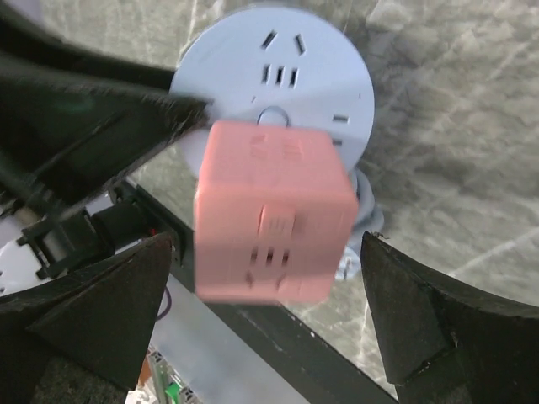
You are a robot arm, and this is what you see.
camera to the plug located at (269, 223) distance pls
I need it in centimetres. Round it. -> About 12cm.
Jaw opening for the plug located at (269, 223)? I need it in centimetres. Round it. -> About 6cm.
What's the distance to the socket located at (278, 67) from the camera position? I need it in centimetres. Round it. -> About 15cm.
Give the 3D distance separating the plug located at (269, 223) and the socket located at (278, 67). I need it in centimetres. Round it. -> About 8cm.
